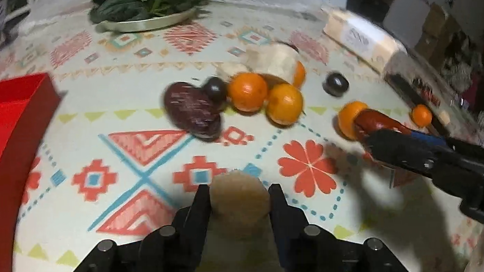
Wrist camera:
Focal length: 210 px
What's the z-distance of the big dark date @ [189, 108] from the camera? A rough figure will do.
That's 14 cm.
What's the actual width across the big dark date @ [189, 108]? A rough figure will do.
Probably around 3 cm.
